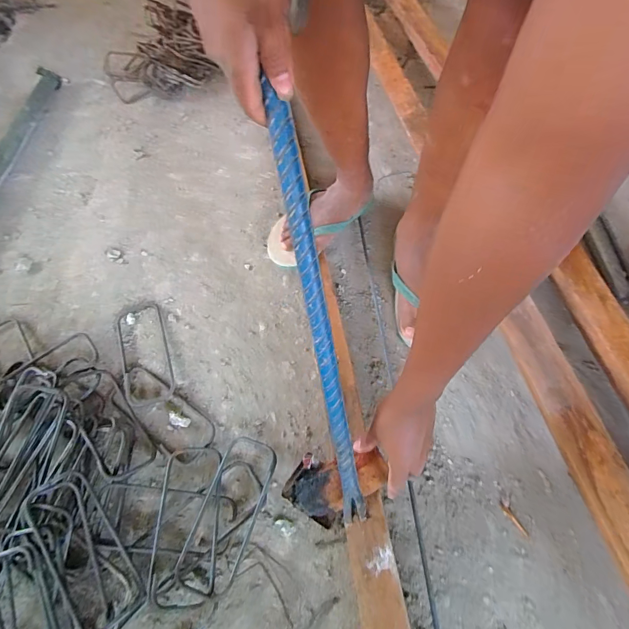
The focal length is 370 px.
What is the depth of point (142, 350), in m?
0.670
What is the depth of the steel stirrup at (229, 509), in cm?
54.0
